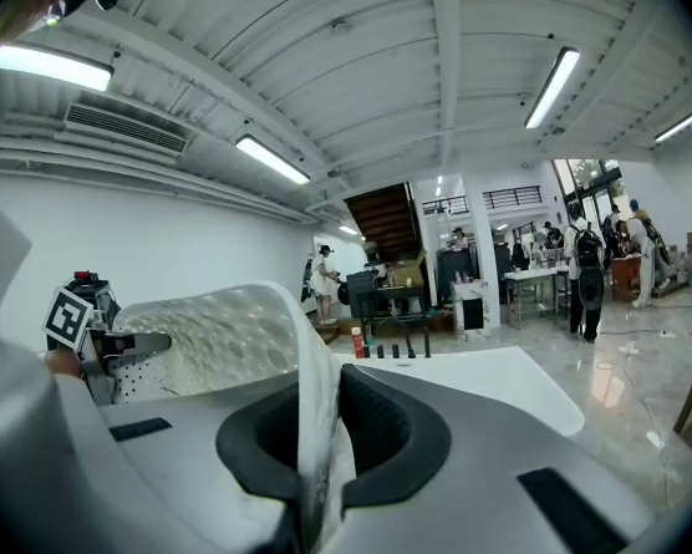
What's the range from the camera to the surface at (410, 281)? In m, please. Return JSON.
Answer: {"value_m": 2.79}
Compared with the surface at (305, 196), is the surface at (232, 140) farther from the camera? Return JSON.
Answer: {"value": false}
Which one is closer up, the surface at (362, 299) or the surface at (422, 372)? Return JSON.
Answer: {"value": "surface at (422, 372)"}
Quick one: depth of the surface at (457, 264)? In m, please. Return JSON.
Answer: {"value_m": 2.74}
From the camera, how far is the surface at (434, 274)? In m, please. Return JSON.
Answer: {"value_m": 3.02}
